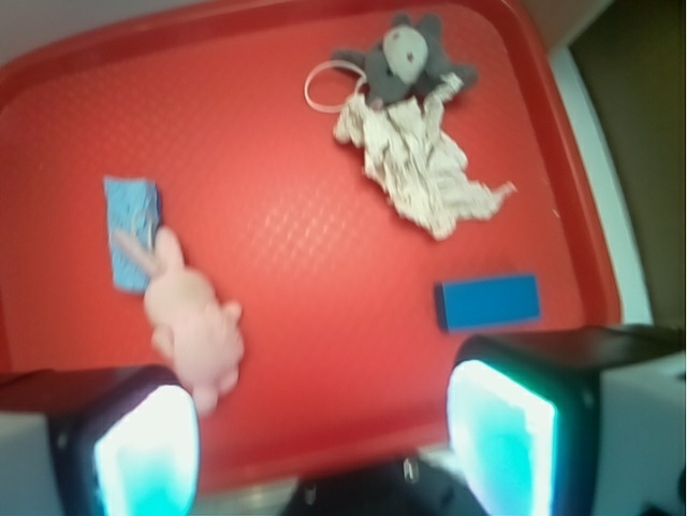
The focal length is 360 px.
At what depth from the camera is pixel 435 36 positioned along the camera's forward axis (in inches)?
8.48

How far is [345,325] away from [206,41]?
211 mm

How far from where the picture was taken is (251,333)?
217mm

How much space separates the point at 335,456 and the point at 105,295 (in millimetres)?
171

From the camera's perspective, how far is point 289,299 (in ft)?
0.720

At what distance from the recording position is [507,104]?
0.774 ft

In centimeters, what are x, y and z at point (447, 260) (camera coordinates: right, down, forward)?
(7.7, -0.2, 22.5)

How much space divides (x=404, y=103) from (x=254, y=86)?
9.8 centimetres

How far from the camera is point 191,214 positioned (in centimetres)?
22.2

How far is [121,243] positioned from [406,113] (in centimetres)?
18.1

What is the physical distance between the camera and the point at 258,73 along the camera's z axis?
23.1cm

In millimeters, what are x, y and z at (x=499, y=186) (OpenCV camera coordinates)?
(115, -51, 230)

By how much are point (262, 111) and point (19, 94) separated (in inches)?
6.92

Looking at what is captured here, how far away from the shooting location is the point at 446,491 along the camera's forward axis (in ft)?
0.628

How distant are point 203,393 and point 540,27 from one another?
32.2 centimetres

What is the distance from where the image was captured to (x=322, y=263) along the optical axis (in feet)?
0.728

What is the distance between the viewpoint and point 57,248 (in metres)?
0.217

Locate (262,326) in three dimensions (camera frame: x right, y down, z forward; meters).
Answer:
(-0.039, 0.039, 0.217)
